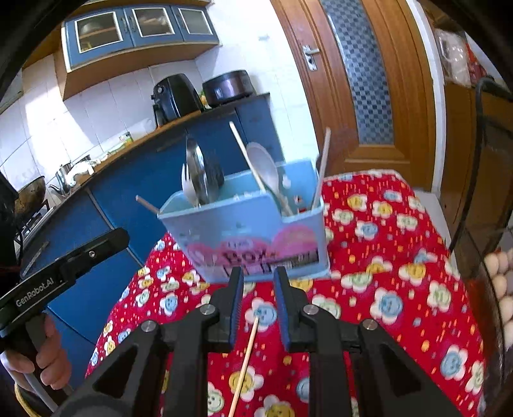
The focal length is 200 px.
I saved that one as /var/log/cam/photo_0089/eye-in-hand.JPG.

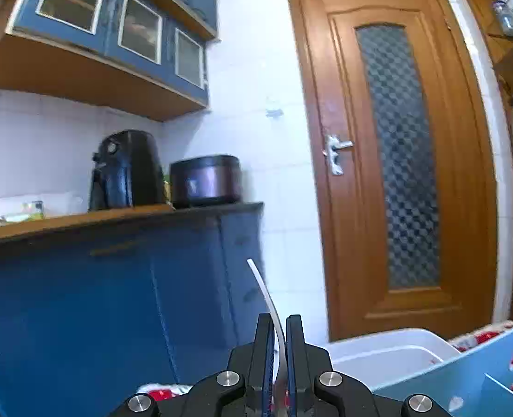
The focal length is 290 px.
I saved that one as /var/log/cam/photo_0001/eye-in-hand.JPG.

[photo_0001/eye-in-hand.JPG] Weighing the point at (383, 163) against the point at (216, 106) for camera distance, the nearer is the point at (383, 163).
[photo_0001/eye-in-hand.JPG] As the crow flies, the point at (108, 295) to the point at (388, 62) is 1.410 m.
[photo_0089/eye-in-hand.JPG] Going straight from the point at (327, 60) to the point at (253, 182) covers 1.186 m.
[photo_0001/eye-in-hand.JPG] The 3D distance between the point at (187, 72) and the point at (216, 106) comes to 0.258 m.
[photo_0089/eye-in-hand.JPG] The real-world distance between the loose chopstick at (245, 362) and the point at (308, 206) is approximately 0.206 m.
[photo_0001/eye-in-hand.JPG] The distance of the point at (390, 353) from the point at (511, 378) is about 0.138 m.
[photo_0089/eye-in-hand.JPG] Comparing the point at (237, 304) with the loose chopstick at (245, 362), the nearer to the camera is the point at (237, 304).
